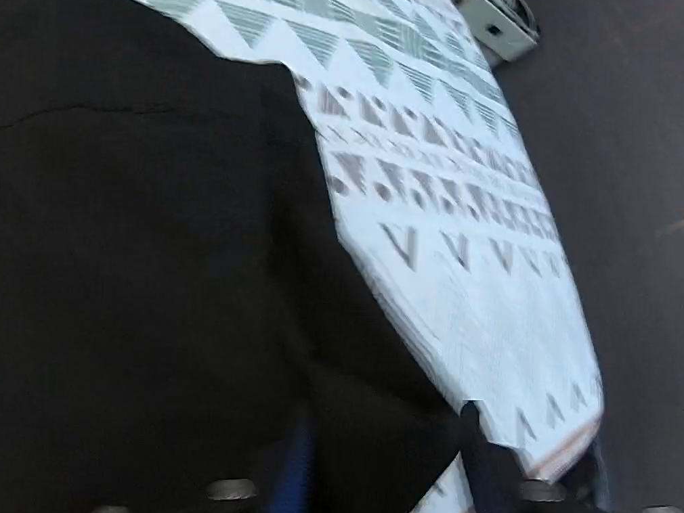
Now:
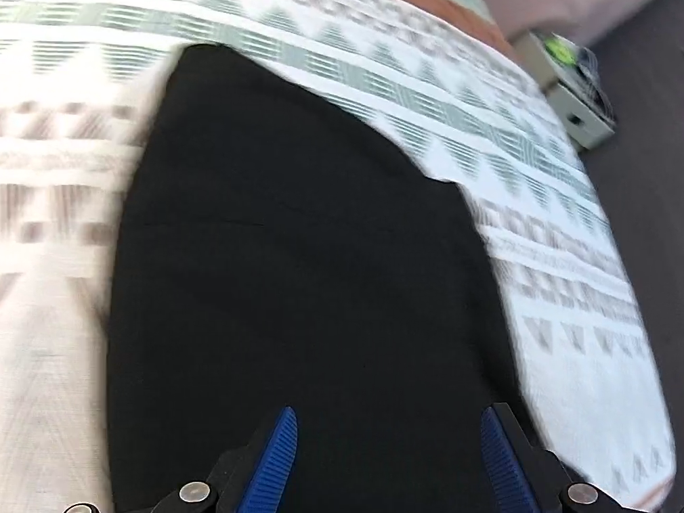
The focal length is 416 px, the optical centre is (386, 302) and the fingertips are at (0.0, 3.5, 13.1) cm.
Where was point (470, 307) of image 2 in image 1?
[279, 197]
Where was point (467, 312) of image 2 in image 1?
[275, 202]
